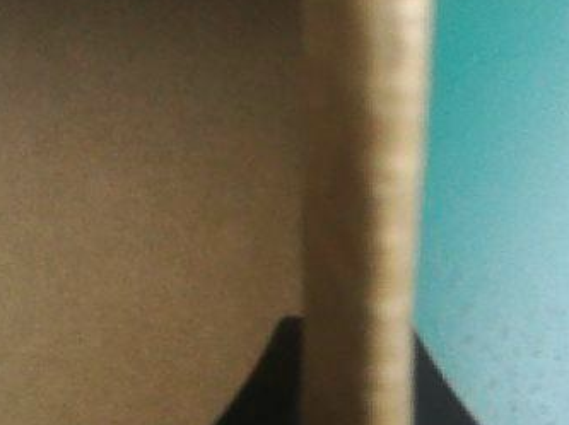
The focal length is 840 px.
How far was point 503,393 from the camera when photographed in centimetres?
31.1

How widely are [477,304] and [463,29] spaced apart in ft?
0.416

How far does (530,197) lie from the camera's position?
33.6cm

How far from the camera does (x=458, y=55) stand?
14.43 inches

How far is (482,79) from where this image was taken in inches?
14.17

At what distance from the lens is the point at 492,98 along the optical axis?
1.167 ft

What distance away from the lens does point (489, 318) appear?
32.1 centimetres

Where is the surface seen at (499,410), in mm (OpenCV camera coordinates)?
(78, 72, 309)

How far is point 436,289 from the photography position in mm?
329

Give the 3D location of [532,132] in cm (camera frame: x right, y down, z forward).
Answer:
(10.3, -3.3, 34.6)

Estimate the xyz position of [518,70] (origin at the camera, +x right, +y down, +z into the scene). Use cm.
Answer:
(10.1, -6.1, 35.8)

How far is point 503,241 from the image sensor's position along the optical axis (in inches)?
13.04

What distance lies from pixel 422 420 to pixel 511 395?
0.234 metres

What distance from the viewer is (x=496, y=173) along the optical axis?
34.2 centimetres

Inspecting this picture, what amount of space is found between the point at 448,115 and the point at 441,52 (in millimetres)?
32
